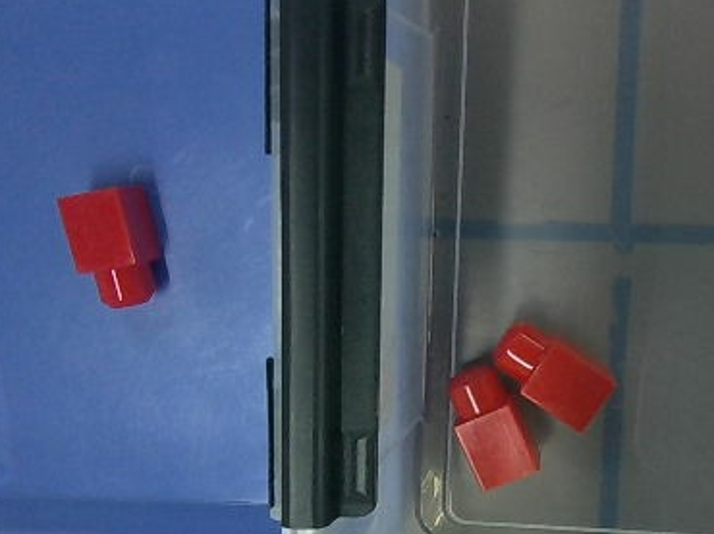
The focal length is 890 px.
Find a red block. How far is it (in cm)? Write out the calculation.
Pixel: (556, 376)
Edges: (502, 341), (600, 406)
Size in the image = sqrt((600 - 502)^2 + (406 - 341)^2) = 118 px
Real size ≈ 5.6 cm
Depth = focal length * real size / size in the image = 890 * 5.6 / 118 = 42.2 cm
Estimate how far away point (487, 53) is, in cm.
42.5
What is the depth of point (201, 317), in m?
0.460
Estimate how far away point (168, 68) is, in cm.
43.4
